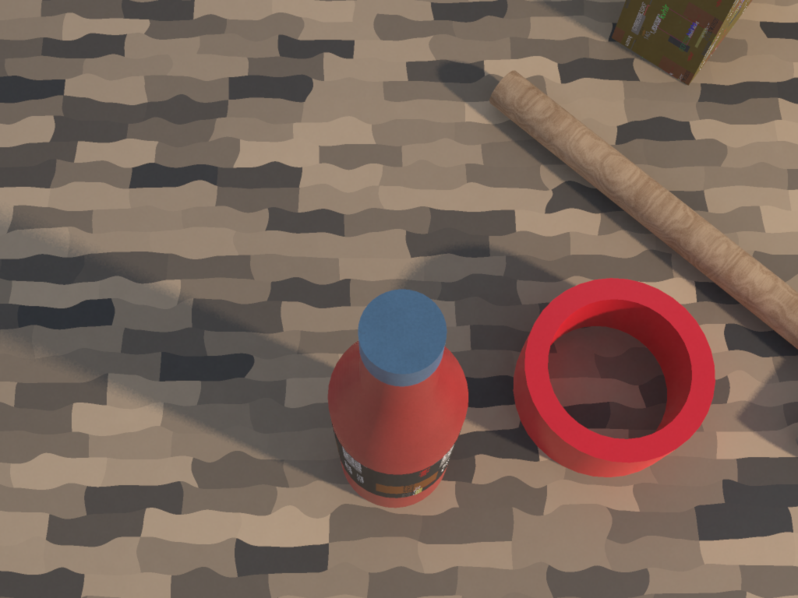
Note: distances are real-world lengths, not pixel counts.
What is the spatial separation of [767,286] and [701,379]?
0.270 ft

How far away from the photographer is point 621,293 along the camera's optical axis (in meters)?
0.53

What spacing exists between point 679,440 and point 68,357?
34.1 cm

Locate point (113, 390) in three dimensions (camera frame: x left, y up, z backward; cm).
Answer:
(16.2, -5.2, -56.1)

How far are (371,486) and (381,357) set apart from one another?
16.8cm

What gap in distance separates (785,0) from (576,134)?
191mm

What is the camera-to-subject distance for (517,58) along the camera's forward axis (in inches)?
25.05

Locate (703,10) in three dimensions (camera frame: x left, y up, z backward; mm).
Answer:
(-175, 166, -569)

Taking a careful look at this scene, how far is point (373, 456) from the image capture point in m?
0.41

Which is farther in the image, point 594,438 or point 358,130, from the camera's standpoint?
point 358,130

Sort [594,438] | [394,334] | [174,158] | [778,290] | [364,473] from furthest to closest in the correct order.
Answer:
[174,158]
[778,290]
[594,438]
[364,473]
[394,334]

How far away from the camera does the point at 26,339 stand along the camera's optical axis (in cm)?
57.0

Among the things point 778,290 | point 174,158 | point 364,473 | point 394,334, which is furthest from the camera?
point 174,158

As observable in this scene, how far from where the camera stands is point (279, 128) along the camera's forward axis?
2.025ft

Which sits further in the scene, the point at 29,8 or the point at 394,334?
the point at 29,8

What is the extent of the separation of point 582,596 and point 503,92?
0.30 m

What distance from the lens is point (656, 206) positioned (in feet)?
1.89

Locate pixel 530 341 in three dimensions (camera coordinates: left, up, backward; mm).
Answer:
(-70, -23, -524)

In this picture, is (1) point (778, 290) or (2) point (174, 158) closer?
(1) point (778, 290)

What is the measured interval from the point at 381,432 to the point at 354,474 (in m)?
0.10

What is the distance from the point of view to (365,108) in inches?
24.51

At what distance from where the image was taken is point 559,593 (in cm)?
52.9

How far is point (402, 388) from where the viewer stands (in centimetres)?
34.9
